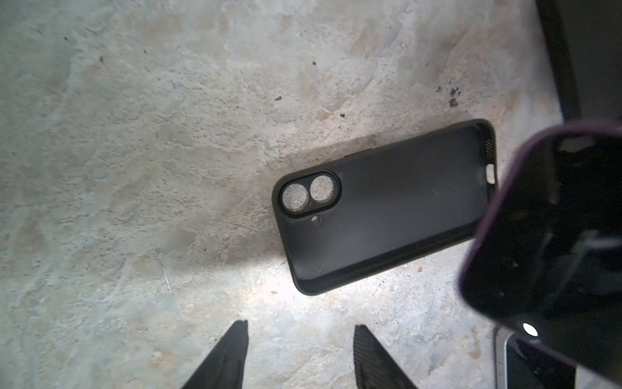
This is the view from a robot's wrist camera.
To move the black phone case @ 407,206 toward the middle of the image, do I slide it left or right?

left

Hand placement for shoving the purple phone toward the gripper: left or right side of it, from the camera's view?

right

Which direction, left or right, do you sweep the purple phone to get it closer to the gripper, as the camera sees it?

left

